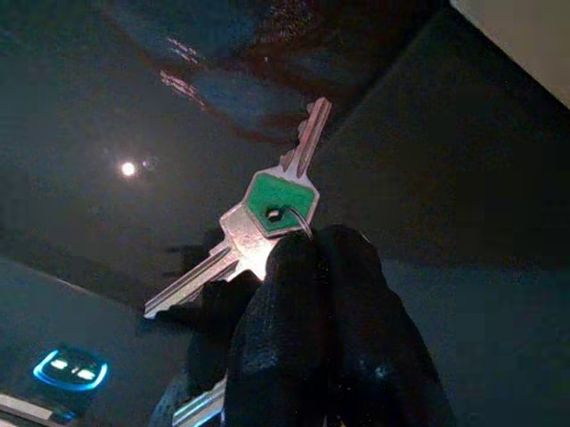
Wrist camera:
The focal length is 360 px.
Work out how far the keys near (268,209) is from the camera's viewpoint. Answer: 10.6 centimeters
How far is the spot at pixel (241,261) from the keys near (268,209)? Answer: 1.7 centimeters
Tell me how far into the scene the spot at pixel (333,340) sits, measured from the camera. Answer: 6.1 centimeters
I need the actual distance from the spot at pixel (281,207) to the spot at pixel (340,302), not the on-screen one. Answer: 4.6 centimeters
